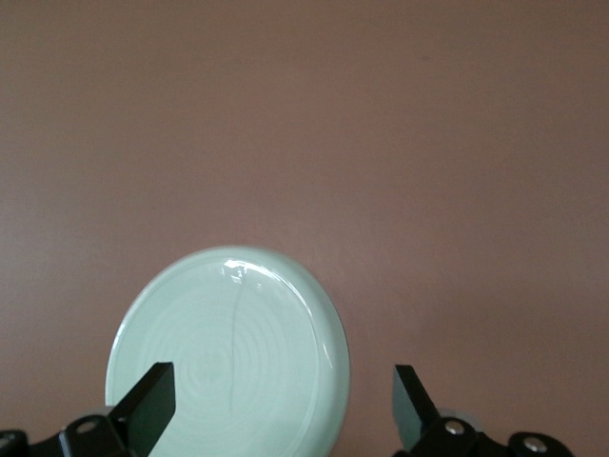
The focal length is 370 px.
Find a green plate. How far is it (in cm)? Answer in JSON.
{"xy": [248, 328], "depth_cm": 25.8}
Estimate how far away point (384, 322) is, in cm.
24.8
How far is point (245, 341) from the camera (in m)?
0.256
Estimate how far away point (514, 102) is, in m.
0.275
